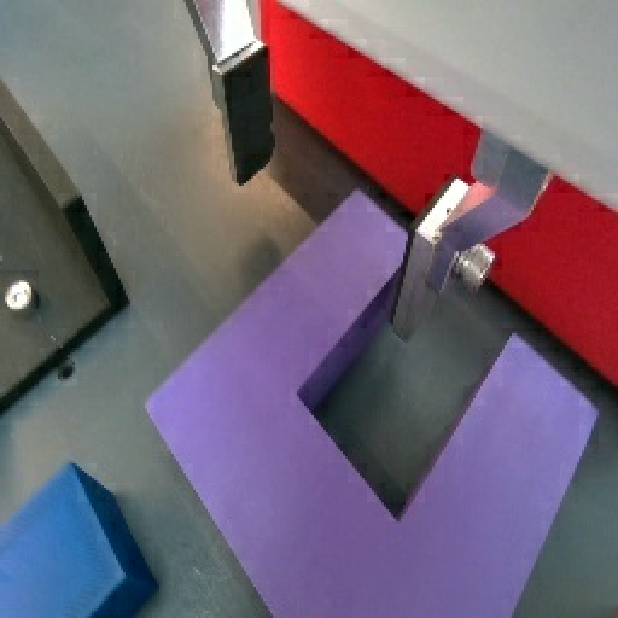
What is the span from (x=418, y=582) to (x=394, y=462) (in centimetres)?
4.4

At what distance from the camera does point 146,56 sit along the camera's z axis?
0.776 feet

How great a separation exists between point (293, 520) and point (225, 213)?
11.9 centimetres

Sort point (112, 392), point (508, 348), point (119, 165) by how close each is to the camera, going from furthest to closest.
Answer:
1. point (119, 165)
2. point (112, 392)
3. point (508, 348)

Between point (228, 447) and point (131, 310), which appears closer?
point (228, 447)

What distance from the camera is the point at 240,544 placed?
0.317ft

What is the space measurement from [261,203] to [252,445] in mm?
105

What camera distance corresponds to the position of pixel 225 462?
105mm

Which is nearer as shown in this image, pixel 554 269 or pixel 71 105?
pixel 554 269

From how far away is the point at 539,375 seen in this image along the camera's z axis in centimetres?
12.0

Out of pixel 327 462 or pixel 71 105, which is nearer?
pixel 327 462

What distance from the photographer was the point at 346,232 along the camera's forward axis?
14.2 centimetres

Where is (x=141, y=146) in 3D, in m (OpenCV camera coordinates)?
(-0.087, -0.066, 0.202)

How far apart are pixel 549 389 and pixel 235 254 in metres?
0.128

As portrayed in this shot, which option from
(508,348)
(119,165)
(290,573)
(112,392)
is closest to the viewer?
(290,573)

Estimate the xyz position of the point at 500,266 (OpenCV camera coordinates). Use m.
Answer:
(0.085, -0.013, 0.160)

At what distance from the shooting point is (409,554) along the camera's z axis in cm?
9.7

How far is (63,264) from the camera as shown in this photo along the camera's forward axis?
0.162 metres

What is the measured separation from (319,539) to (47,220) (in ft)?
0.528

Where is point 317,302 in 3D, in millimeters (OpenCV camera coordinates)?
(5, -1, 128)

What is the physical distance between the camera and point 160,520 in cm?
12.6

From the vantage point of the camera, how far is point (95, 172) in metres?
0.193

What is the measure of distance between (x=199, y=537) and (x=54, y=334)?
84 millimetres
